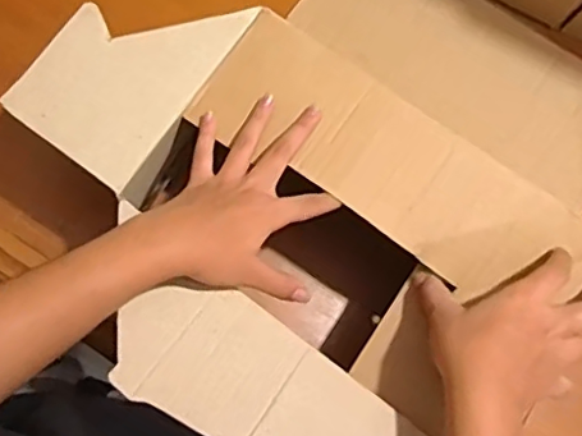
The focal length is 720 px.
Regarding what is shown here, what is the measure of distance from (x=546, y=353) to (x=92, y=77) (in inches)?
14.08

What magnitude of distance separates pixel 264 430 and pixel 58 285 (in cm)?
15.6

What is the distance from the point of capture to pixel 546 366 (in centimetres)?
48.3

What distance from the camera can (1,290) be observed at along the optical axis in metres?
0.40

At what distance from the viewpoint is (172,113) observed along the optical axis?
0.52 metres

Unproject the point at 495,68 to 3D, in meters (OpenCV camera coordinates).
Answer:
(0.185, -0.141, 0.708)

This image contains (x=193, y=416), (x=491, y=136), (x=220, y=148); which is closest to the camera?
(x=193, y=416)

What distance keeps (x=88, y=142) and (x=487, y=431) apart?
0.32 m

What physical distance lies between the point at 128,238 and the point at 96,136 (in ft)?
0.36

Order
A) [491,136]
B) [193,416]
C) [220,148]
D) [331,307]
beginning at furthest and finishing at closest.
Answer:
[491,136], [331,307], [220,148], [193,416]

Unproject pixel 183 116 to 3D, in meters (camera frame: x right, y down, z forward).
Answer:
(-0.083, -0.076, 0.530)

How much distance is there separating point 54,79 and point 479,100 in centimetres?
39.8

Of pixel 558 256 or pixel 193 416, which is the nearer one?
pixel 193 416

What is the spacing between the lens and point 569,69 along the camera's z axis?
28.01 inches

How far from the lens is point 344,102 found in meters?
0.55

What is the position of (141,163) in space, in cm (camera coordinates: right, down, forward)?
(-11.0, -4.0, 50.8)

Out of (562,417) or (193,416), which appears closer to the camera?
(193,416)

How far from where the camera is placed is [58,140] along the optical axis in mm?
493

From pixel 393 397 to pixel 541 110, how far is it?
0.32 meters

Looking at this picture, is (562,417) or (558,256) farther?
(562,417)

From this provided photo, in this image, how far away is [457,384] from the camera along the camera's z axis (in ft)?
1.51

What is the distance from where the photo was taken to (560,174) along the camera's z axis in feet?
2.25

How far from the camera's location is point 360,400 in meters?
0.49
